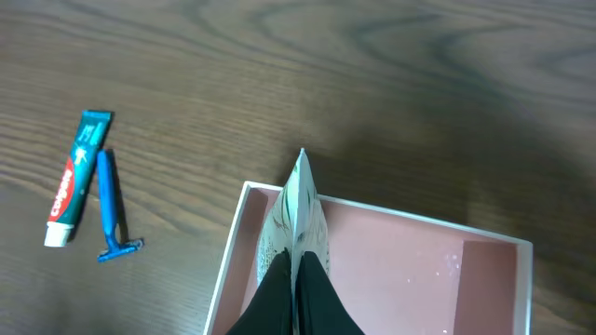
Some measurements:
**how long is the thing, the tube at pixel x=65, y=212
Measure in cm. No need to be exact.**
Maybe 15 cm.

